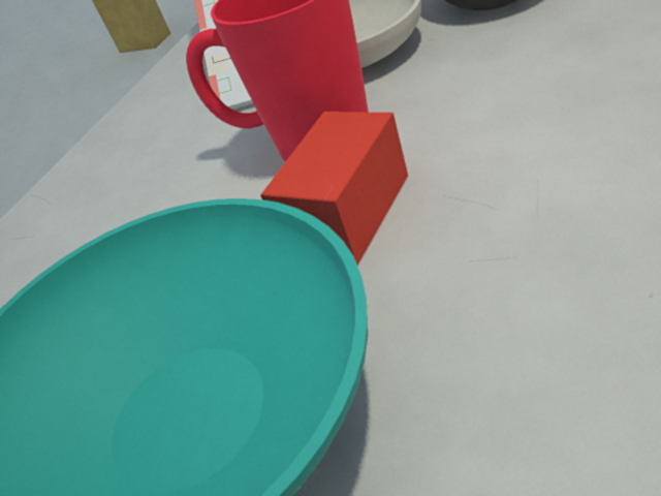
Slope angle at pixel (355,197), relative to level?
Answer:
approx. 90°
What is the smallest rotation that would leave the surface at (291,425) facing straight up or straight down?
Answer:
approx. 30°
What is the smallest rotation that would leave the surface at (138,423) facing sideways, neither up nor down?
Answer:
approx. 90°
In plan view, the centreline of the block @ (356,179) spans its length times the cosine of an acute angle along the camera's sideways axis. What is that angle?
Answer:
approx. 64°
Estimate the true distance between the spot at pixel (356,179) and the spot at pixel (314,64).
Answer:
approx. 7.8 cm
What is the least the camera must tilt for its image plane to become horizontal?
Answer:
approx. 50°
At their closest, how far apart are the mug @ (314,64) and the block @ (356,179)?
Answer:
approx. 1.0 cm
